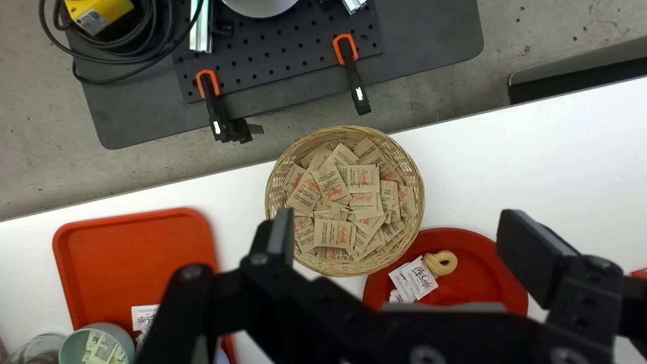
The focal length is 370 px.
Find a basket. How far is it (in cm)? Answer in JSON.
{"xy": [416, 187], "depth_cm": 51.0}
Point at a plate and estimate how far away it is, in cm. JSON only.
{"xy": [485, 283], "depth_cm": 61.9}
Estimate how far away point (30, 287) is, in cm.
67.0
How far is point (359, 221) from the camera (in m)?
0.553
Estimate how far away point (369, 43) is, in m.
0.520
